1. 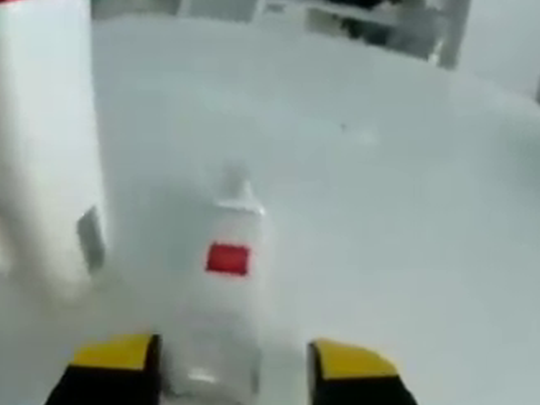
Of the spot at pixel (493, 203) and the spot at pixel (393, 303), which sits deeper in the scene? the spot at pixel (493, 203)
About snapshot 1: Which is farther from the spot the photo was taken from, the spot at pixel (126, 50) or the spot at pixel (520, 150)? the spot at pixel (126, 50)
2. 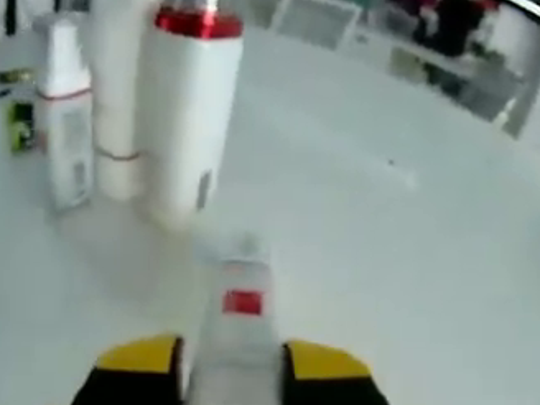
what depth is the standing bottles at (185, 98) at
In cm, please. about 16.0 centimetres
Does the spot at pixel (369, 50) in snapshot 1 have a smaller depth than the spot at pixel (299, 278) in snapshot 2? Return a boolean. false
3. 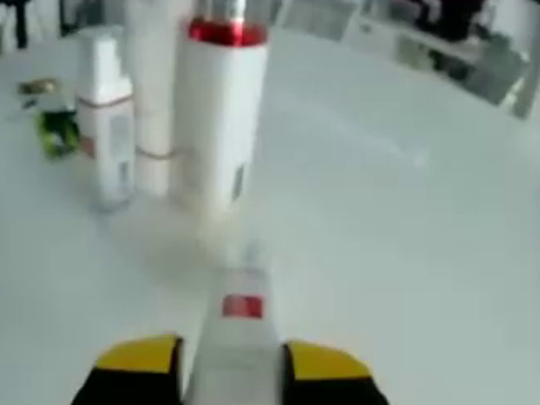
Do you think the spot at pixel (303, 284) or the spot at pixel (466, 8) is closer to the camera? the spot at pixel (303, 284)
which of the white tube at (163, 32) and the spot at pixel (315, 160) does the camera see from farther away the spot at pixel (315, 160)
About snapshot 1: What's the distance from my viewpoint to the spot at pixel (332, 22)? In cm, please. about 210.6 centimetres
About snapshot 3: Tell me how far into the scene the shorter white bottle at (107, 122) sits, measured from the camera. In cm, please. about 18.2 centimetres
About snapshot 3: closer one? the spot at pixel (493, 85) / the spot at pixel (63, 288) the spot at pixel (63, 288)
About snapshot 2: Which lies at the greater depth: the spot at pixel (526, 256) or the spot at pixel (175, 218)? the spot at pixel (526, 256)
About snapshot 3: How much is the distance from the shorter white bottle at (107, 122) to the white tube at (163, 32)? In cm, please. about 6.3 centimetres
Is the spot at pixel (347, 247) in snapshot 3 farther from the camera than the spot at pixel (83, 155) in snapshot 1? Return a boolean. true
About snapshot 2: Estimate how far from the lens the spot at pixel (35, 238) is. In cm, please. about 17.2 centimetres
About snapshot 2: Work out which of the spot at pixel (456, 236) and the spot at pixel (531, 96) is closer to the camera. the spot at pixel (456, 236)
